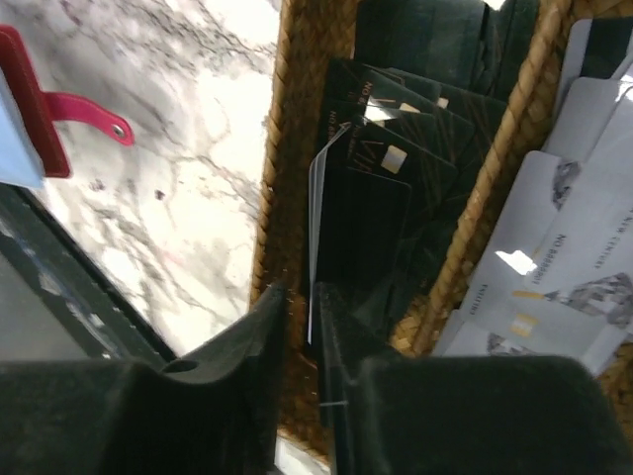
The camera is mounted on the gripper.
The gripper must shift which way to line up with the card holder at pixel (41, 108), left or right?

Left.

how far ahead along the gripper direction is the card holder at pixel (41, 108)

12.6 cm.

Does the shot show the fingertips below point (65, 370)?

No.

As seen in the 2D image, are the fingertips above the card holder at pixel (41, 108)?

No.

